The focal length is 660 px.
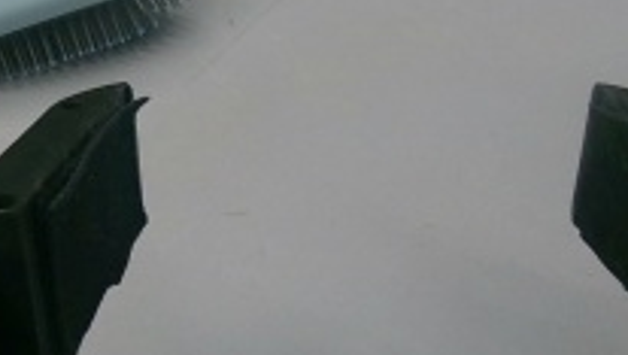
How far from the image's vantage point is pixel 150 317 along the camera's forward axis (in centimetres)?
17.2

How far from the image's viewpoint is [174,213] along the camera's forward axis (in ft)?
0.655

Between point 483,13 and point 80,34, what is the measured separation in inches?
6.67

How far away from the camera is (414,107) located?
0.225 metres

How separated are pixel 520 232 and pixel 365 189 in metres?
0.045

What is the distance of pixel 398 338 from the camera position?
6.25 inches

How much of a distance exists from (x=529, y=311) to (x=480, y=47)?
0.394 ft

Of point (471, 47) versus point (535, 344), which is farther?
point (471, 47)

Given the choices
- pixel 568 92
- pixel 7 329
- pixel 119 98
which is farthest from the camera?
pixel 568 92

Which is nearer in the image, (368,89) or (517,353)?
(517,353)

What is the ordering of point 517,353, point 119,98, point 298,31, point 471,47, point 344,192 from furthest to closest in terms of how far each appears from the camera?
point 298,31 → point 471,47 → point 344,192 → point 517,353 → point 119,98

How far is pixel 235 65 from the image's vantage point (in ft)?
0.852

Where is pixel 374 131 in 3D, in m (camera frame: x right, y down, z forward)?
(0.020, -0.015, 0.218)

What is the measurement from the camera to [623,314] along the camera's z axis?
15.6 cm

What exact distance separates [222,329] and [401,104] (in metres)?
0.101

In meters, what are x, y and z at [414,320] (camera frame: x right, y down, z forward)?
(0.024, 0.034, 0.162)

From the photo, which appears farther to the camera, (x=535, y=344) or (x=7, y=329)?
(x=535, y=344)

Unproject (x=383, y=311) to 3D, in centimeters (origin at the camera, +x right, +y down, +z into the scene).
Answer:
(1.7, 3.2, 16.5)

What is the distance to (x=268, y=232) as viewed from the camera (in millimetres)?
189

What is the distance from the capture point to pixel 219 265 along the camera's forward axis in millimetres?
183

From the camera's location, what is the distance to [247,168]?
0.694 ft

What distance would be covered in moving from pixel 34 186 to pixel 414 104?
169 millimetres

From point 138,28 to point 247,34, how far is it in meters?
0.048
